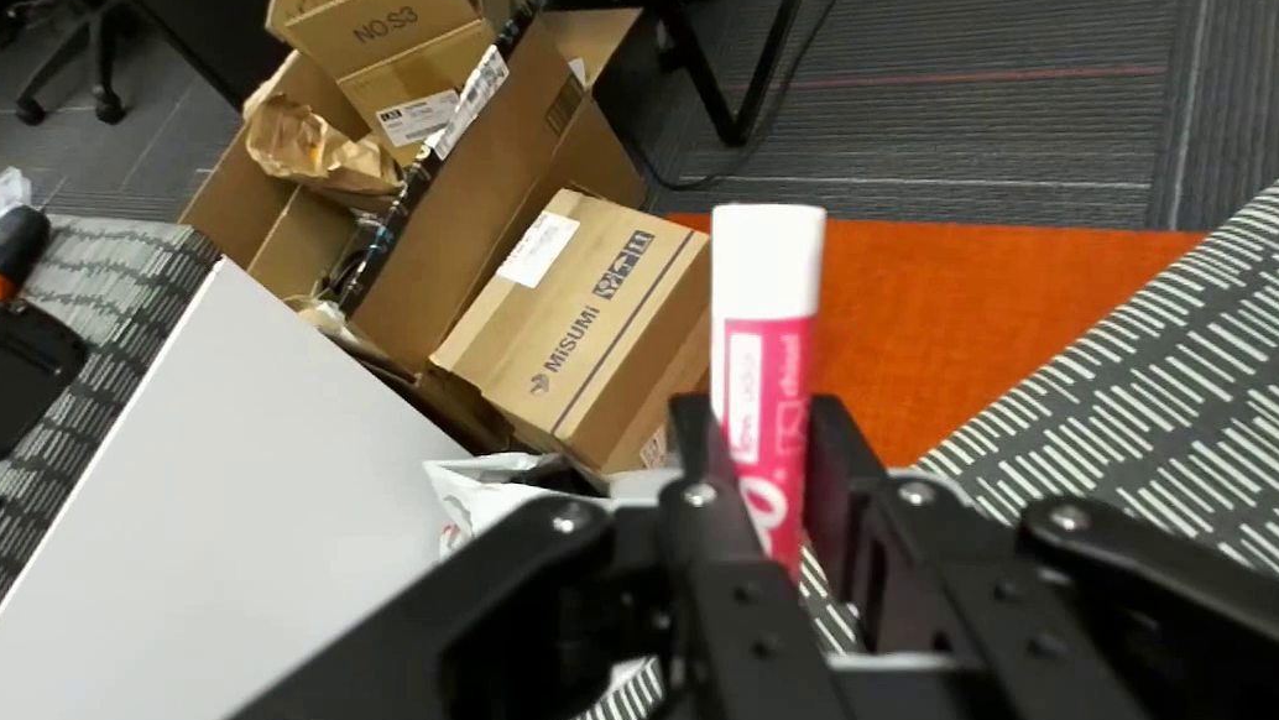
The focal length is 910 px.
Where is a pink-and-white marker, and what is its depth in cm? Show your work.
Location: (763, 233)
Edge pixels: (712, 385), (809, 392)
Size in the image = sqrt((809 - 712)**2 + (392 - 385)**2) = 97 px
Physical size ~ 1.6 cm
Depth = focal length * physical size / size in the image = 910 * 1.6 / 97 = 15.0 cm
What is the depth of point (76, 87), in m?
2.42
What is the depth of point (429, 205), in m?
1.00
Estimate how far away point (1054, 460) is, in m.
0.36
